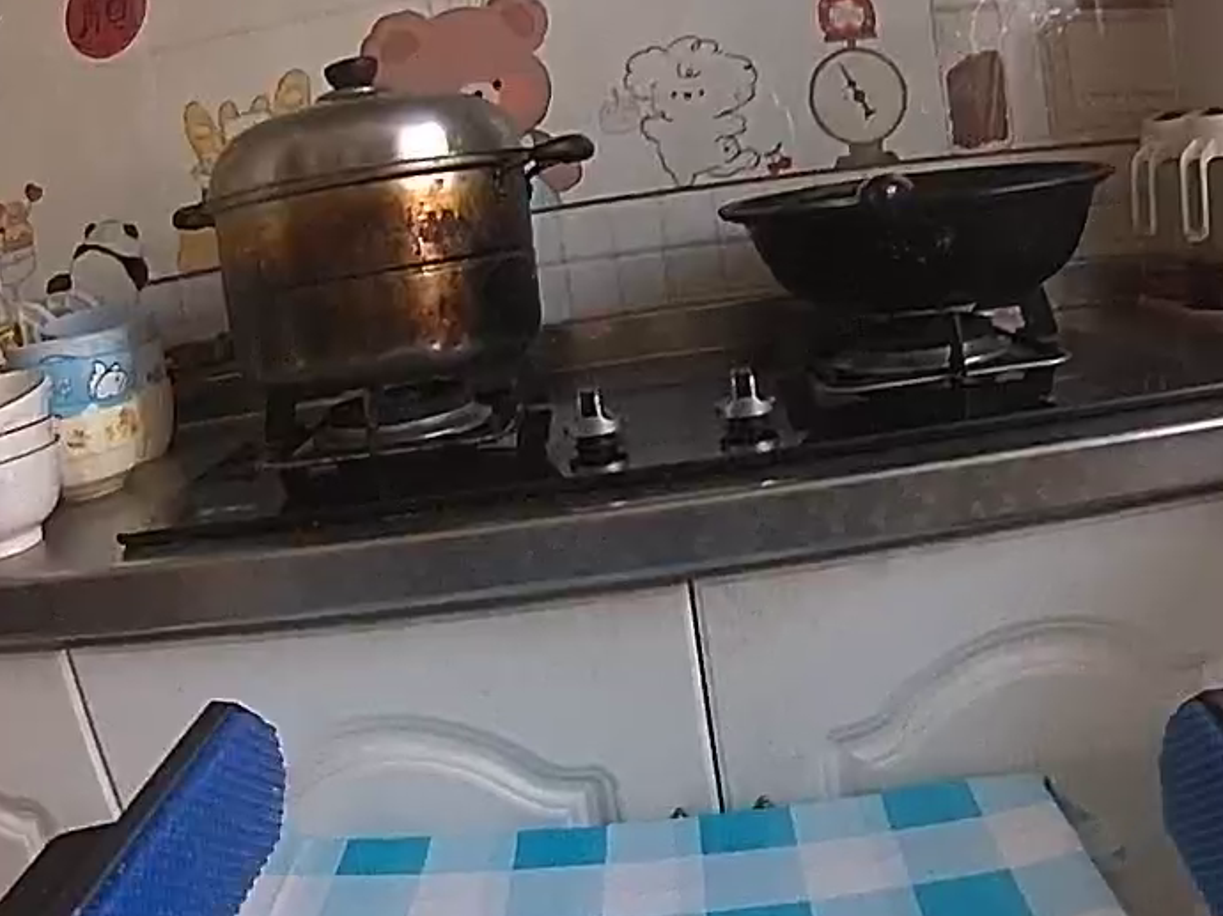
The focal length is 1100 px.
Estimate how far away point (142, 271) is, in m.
1.07
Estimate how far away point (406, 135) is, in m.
0.73
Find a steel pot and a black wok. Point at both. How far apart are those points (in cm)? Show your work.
Steel pot: at (373, 234), depth ≈ 72.7 cm
Black wok: at (954, 234), depth ≈ 75.3 cm
Gap in the image plane ≈ 40.6 cm
Depth gap = 75.3 - 72.7 = 2.6 cm
Straight-line distance = √(gap in the image plane² + depth gap²) = √(40.6² + 2.6²) = 40.7 cm
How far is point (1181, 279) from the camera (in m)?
1.00
